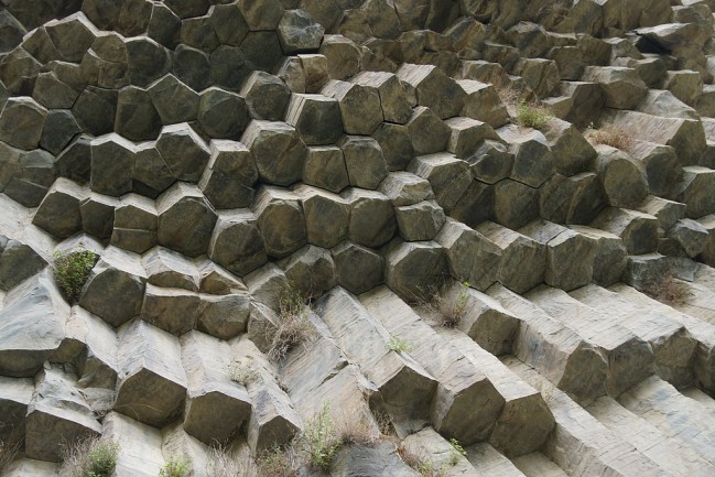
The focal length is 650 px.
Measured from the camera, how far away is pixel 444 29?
515 inches

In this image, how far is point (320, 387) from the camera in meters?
7.42

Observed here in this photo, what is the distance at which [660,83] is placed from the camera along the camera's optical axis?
44.0ft

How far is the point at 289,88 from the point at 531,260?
4599 millimetres

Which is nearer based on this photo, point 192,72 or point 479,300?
point 479,300

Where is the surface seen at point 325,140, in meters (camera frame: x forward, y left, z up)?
(9.88, 0.49, 1.50)

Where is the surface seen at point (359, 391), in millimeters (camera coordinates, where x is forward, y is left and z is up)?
(7020, -24, -1663)

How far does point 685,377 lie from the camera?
28.3 ft

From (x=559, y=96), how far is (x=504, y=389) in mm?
7705

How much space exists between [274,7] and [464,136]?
376 cm

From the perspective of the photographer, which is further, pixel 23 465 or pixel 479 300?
pixel 479 300

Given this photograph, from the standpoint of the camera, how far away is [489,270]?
30.4ft

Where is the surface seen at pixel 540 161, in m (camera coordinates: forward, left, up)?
(10.29, -2.91, 1.23)

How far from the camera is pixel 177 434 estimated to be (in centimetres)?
692

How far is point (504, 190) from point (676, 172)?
3425 millimetres

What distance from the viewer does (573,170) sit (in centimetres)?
1069

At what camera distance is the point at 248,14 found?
10.5 metres

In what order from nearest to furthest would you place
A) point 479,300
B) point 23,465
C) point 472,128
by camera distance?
point 23,465 < point 479,300 < point 472,128

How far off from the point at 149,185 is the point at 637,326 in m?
7.07

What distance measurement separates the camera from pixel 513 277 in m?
9.49

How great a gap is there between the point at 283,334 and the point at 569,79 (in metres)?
8.73

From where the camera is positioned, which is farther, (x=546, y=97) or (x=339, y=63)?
(x=546, y=97)

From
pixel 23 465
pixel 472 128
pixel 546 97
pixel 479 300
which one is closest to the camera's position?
pixel 23 465
